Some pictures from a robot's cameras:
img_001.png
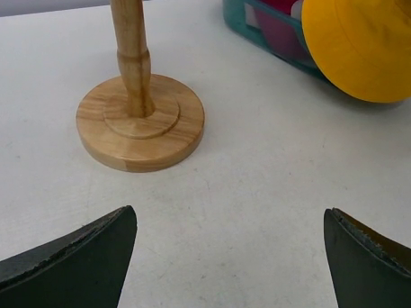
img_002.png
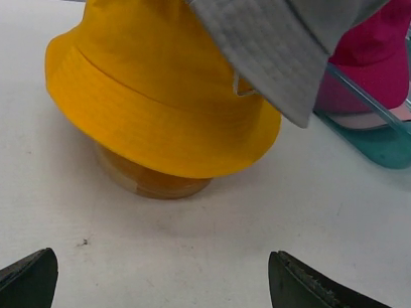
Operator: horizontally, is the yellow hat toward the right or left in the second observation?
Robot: Left
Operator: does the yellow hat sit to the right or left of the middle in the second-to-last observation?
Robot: Right
